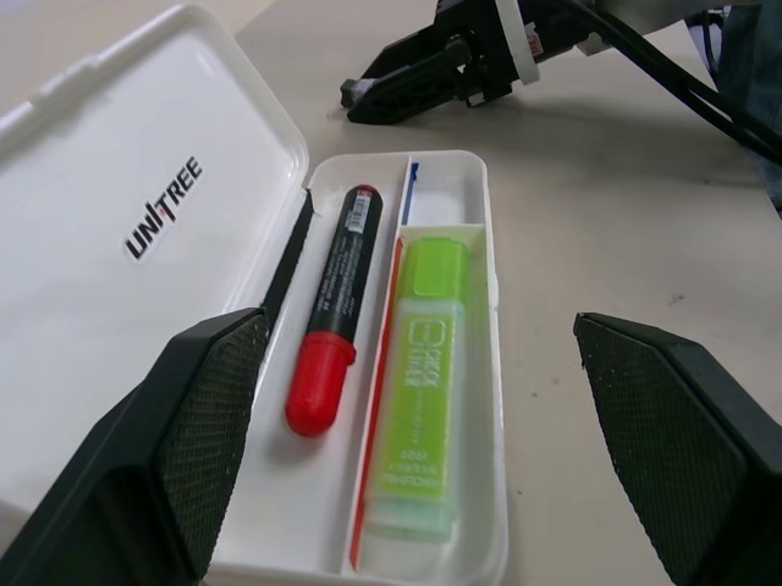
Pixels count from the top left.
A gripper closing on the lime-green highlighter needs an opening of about 2.5 centimeters.
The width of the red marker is 1.7 centimeters.
